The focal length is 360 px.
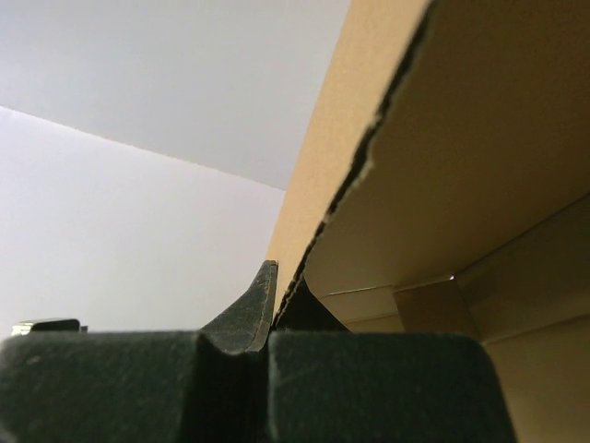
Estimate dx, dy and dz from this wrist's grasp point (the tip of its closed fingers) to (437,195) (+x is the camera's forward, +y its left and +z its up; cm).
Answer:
(1.5, -7.0, 3.2)

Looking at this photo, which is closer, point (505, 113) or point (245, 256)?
point (505, 113)

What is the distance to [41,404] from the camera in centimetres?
3.0

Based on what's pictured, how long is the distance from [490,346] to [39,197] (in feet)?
2.835

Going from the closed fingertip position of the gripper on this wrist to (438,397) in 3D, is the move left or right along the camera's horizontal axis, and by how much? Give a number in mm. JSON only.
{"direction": "right", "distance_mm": 18}

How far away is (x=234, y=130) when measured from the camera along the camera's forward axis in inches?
30.51

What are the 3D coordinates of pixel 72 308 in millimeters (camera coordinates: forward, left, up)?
(696, 437, -165)

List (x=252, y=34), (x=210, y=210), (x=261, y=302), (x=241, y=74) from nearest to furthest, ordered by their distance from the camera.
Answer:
(x=261, y=302)
(x=252, y=34)
(x=241, y=74)
(x=210, y=210)

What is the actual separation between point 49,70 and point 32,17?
0.397 feet

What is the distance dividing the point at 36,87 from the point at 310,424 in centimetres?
95.4

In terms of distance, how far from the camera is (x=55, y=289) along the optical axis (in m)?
0.702

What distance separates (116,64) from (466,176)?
27.82 inches

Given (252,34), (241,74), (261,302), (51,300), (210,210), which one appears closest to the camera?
(261,302)

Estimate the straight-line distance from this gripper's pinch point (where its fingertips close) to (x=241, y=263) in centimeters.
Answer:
69.4

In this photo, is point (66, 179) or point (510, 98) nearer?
point (510, 98)

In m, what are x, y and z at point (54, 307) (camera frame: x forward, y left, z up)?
(0.688, 0.467, -0.162)

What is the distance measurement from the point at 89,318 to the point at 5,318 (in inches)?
5.51

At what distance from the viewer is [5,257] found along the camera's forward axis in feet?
2.292

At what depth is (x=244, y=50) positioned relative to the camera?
60.0 cm

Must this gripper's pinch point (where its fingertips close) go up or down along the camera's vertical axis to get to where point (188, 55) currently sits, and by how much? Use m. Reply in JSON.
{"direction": "up", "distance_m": 0.311}

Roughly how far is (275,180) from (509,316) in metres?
0.715

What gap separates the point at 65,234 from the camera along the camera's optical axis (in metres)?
0.747

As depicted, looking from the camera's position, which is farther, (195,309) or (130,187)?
(130,187)

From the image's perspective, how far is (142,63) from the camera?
651mm

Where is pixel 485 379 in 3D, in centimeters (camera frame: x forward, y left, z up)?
(3.1, -1.6, -1.4)

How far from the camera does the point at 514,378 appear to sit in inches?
9.81

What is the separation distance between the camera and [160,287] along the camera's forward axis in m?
0.759
